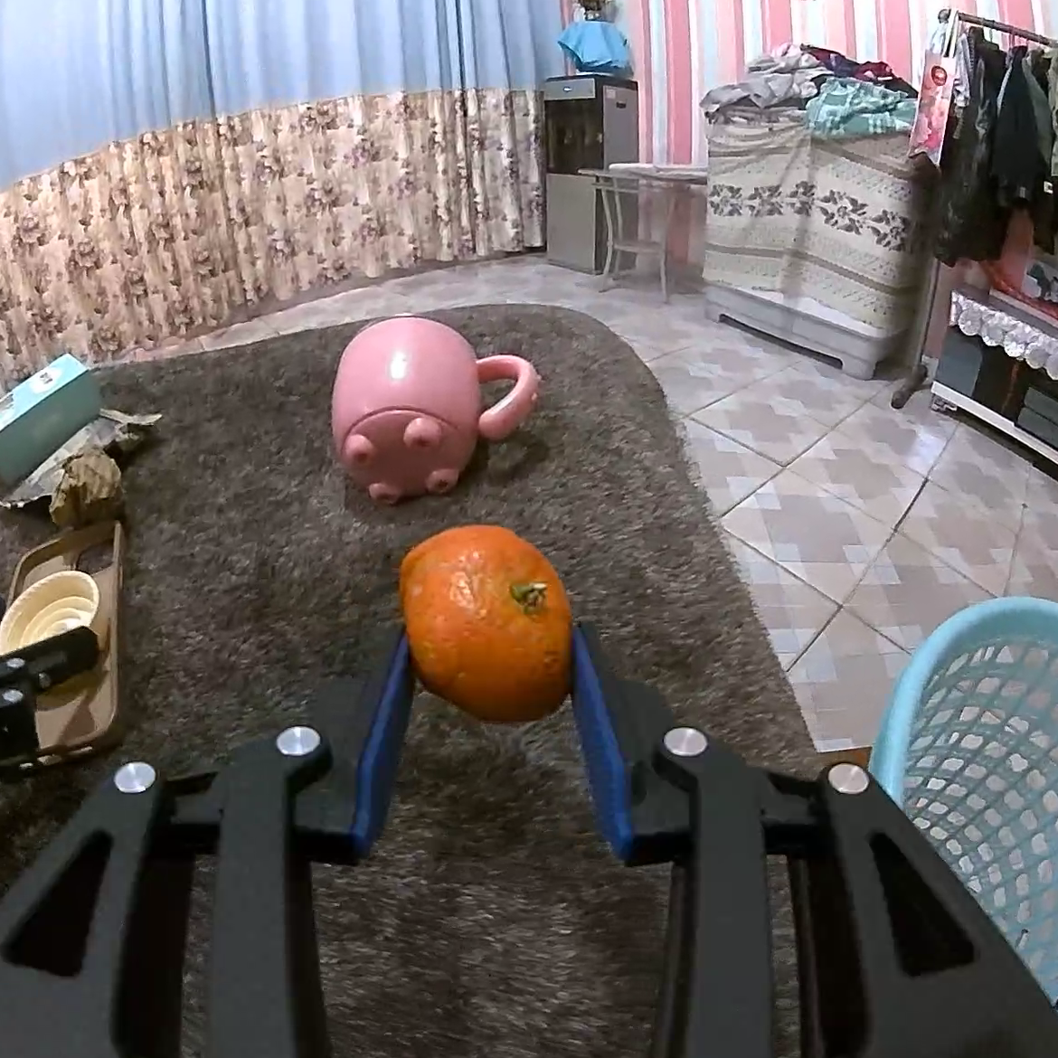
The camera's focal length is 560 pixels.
width of the orange located at (484, 601) (millimetres)? Answer: 33
Work out how far the orange located at (484, 601) is from the camera's viewpoint. Use millimetres. Answer: 106
Quick check: how far is the pink mug located at (408, 418) from the orange located at (484, 601) (millimetres)? Answer: 148
How far away from the viewer does the shaggy grey rug located at (494, 936) sit (millimetres)? Answer: 111
